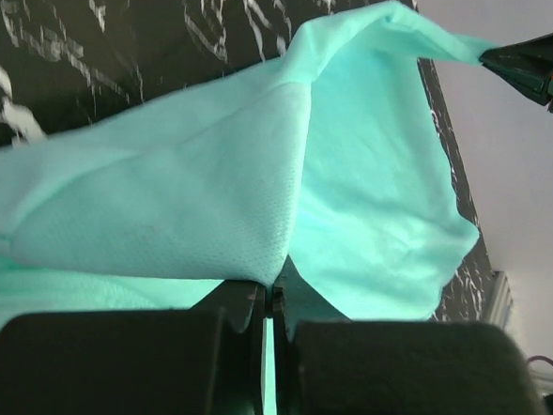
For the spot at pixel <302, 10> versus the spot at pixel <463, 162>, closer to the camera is the spot at pixel <302, 10>.
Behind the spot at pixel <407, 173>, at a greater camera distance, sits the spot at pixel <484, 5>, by 0.087 metres.
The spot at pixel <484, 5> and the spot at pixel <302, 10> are 0.384 metres apart.
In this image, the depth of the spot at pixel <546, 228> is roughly 0.667 metres.
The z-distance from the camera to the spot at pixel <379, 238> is 0.403 metres.
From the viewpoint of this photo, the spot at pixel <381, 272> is 0.402 metres away.
